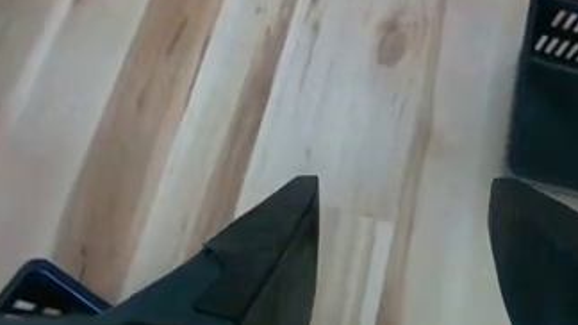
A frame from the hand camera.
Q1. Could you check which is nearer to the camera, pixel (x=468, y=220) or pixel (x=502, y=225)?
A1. Pixel (x=502, y=225)

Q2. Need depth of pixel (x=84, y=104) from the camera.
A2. 0.35 meters

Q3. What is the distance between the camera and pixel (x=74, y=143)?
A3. 0.34 meters

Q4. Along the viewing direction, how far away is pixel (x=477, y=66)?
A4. 0.35 meters

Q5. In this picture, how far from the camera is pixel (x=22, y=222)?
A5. 0.33 meters

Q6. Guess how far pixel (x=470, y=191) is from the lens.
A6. 0.33 meters

